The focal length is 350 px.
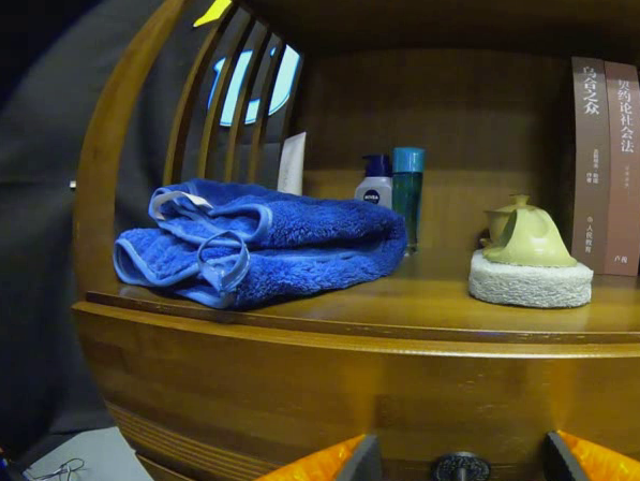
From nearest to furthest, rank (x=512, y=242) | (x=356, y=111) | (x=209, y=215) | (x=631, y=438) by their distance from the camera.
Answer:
(x=631, y=438) → (x=512, y=242) → (x=209, y=215) → (x=356, y=111)

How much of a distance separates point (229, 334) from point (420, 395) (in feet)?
0.286

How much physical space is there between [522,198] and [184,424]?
1.312ft

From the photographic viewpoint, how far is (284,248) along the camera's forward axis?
204mm

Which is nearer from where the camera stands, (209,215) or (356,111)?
(209,215)

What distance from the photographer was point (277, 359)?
5.43 inches

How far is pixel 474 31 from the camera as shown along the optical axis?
384 mm

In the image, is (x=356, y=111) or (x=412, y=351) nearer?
(x=412, y=351)

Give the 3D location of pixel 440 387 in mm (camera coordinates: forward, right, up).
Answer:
(113, 41, -62)

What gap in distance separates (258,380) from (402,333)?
68 mm

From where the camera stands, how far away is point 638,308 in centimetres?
12.6

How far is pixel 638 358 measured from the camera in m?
0.083

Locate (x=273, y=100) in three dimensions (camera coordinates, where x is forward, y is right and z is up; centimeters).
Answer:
(48.5, -8.8, 23.3)

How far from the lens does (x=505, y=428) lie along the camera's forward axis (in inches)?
4.02

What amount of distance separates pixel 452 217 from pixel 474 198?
4.2 centimetres

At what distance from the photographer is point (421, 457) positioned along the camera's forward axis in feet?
0.376

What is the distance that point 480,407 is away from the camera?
0.349 ft

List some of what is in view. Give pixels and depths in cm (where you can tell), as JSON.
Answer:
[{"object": "wooden cabinet", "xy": [124, 152]}, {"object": "folded blue towel", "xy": [259, 241], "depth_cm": 19.0}, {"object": "taller teal bottle", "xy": [408, 190], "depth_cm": 39.4}, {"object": "small yellow-green teapot", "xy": [526, 236], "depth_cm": 16.8}, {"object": "countertop", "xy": [414, 308], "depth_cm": 16.1}]
